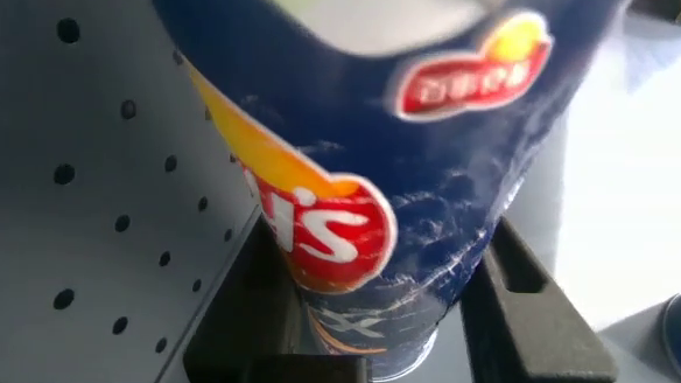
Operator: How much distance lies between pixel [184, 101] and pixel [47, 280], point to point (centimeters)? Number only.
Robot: 6.3
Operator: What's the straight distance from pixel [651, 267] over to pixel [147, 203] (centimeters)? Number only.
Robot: 24.0
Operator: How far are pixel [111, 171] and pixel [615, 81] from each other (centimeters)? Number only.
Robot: 34.0
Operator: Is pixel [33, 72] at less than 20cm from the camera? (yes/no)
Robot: Yes.
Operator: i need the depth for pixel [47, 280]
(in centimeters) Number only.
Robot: 9.3
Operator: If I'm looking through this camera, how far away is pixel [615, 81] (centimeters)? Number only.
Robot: 28.9
